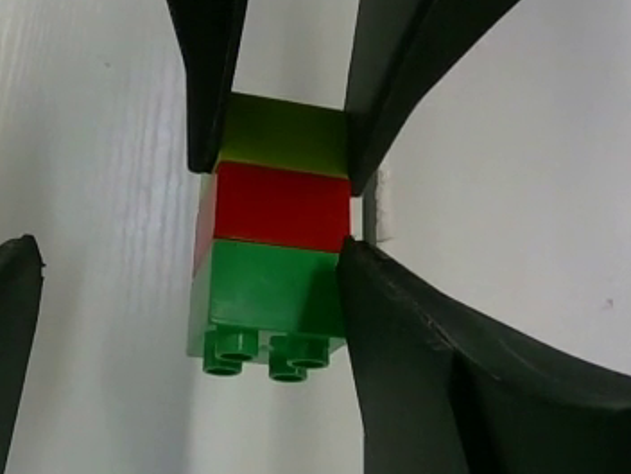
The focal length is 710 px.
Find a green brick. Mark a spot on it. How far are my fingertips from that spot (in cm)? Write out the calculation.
Where the fingertips would meet: at (186, 259), depth ~ 14.9 cm
Green brick: at (266, 300), depth ~ 15.1 cm
Forward = object depth - fingertip depth = 15.1 - 14.9 = 0.2 cm
Right of the fingertips ~ 1.7 cm
Down from the fingertips ~ 0.9 cm
Straight-line distance = sqrt(forward**2 + right**2 + down**2) = sqrt(0.2**2 + 1.7**2 + 0.9**2) = 1.9 cm
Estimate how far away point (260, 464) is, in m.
0.270
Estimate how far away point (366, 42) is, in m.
0.161
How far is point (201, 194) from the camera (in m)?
0.180
